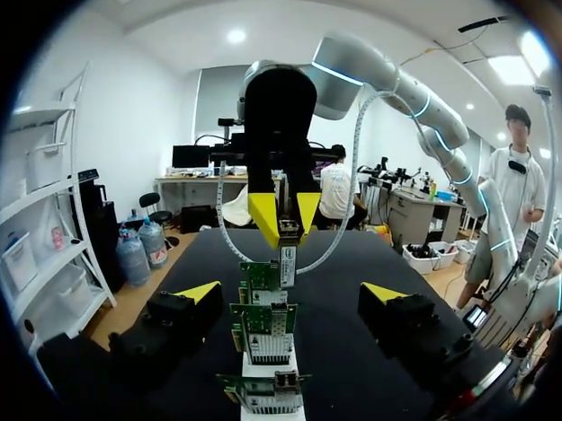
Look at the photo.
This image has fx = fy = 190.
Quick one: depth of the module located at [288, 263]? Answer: About 14.8 centimeters.
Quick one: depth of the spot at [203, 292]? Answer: About 8.7 centimeters.
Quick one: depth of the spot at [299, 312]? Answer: About 32.4 centimeters.
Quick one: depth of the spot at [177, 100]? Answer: About 240.2 centimeters.
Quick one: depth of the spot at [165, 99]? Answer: About 208.5 centimeters.
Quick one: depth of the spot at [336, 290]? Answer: About 38.5 centimeters.
